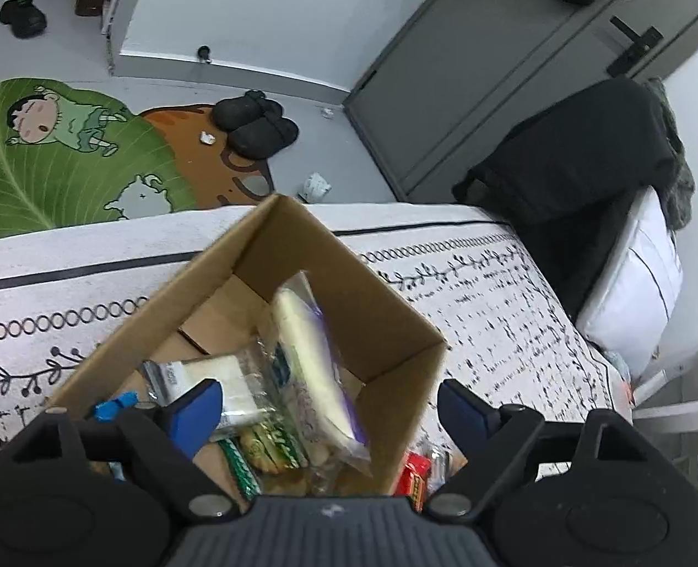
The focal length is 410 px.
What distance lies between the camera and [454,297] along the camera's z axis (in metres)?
0.454

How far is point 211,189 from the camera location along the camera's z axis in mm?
934

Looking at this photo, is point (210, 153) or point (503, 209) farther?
point (210, 153)

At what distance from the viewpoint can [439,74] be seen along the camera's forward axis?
1225 mm

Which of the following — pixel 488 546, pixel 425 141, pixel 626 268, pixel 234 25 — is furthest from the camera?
pixel 425 141

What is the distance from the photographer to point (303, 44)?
1.197 metres

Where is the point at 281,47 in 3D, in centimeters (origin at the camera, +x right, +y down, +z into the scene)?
(-21.2, -77.3, 116.8)

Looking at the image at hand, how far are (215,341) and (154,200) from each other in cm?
68.3

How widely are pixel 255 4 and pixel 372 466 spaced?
1.226 meters

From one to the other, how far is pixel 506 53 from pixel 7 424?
135.9 centimetres

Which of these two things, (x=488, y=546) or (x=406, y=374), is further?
(x=406, y=374)

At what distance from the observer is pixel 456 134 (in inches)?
47.86

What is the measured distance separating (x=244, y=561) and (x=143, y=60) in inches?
49.78

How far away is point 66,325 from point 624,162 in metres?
0.684

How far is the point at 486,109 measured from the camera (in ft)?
3.705

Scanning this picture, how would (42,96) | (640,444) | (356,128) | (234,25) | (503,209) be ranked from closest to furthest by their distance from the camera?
(640,444) < (503,209) < (42,96) < (234,25) < (356,128)

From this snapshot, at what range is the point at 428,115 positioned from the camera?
4.204 ft

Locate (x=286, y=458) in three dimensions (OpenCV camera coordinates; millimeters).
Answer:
(-38, 107, 234)

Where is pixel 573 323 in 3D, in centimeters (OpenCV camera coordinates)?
(36.1, 6.2, 58.5)

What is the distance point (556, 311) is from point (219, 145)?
911 mm

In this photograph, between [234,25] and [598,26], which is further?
[234,25]

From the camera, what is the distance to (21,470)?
0.176ft

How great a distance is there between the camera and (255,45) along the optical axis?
1117 mm
